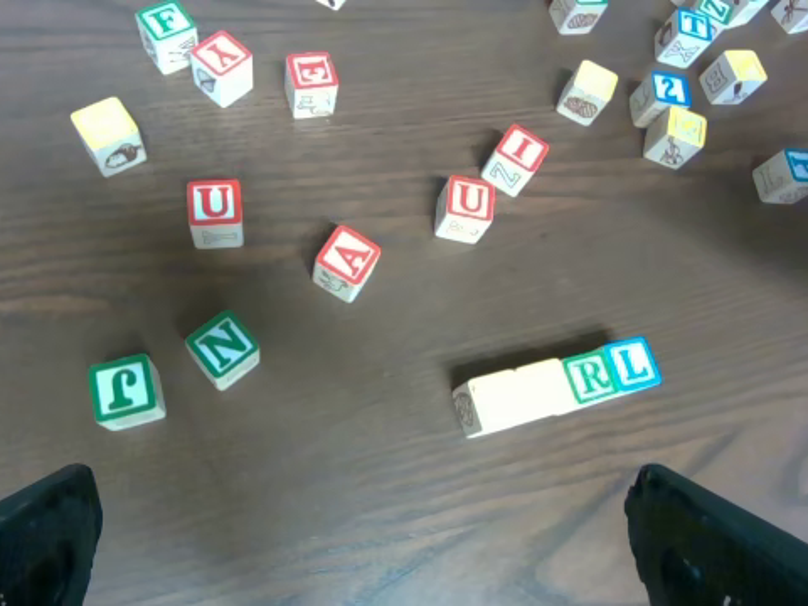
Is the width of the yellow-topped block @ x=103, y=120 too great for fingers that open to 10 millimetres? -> Yep.
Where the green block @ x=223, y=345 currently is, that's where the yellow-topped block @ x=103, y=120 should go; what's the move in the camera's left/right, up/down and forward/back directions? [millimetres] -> 81 millimetres right; 132 millimetres down; 35 millimetres back.
